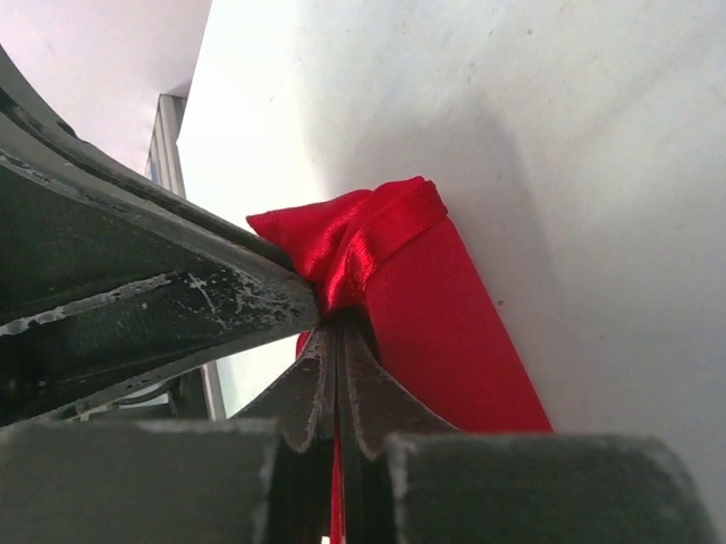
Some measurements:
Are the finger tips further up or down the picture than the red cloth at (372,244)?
In the picture, the finger tips appear further down.
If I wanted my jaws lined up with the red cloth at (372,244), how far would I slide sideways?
0.9 centimeters to the right, approximately.
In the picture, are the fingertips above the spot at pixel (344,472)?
Yes.
